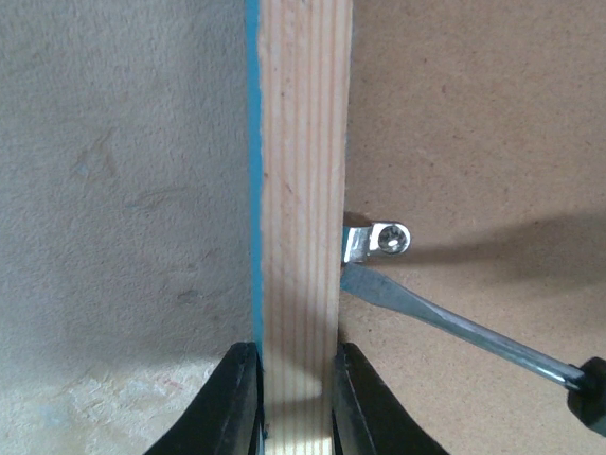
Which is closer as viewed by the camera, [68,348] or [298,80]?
[298,80]

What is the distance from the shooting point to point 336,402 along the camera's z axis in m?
0.06

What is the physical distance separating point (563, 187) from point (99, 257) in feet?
0.34

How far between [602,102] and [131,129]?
99 millimetres

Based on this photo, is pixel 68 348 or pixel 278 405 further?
pixel 68 348

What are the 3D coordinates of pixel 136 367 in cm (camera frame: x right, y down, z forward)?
(-4.0, 3.3, 9.8)

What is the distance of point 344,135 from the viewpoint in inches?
2.68

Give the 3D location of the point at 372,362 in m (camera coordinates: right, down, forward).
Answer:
(0.017, 0.032, 0.100)

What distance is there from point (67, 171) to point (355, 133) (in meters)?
0.06

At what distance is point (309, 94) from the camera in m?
0.07

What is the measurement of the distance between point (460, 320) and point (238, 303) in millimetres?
49

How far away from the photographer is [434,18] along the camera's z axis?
76 millimetres

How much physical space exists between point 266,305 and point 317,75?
40mm

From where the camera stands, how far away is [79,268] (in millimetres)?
87

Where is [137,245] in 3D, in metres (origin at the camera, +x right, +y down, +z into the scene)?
(-0.036, 0.004, 0.088)

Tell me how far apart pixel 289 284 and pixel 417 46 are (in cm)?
5.0

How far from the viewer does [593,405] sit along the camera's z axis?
2.92 inches

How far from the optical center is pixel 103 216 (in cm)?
8.4

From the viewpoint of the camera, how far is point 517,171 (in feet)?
0.30

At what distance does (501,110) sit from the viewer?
0.279ft
